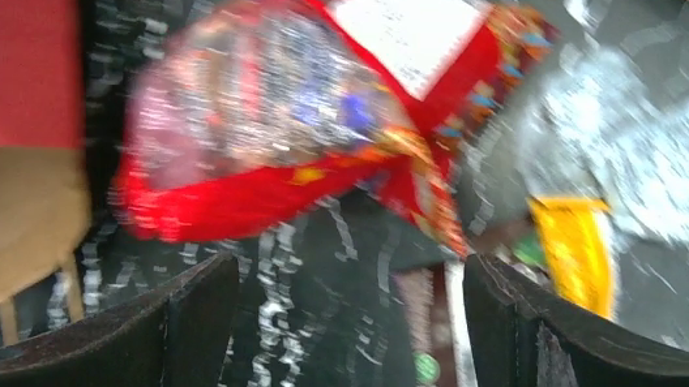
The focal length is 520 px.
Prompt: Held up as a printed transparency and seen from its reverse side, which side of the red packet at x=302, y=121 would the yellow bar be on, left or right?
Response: left

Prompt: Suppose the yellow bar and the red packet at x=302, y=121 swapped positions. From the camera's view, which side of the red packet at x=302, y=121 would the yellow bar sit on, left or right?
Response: left

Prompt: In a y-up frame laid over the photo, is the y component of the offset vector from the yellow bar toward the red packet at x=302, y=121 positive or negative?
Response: positive

